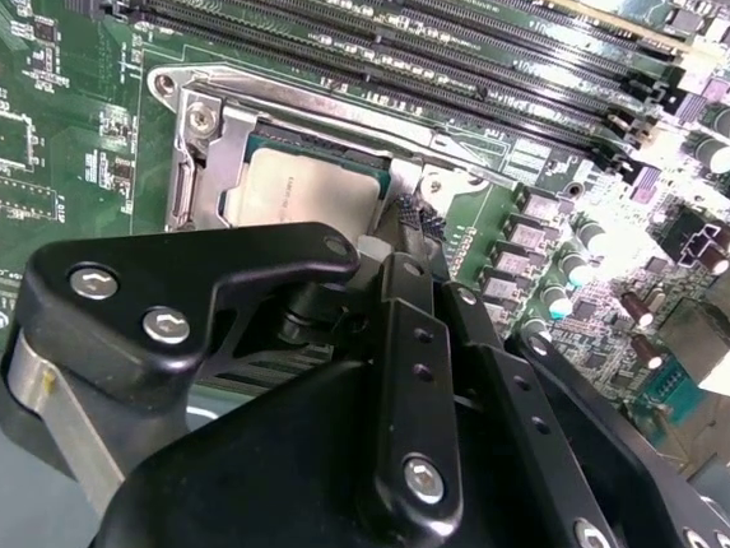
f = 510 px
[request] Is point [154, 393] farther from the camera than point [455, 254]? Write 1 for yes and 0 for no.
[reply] 0
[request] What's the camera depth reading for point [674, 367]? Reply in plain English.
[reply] 7.6 inches or so.
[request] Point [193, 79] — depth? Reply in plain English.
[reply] I'd estimate 5.4 inches.
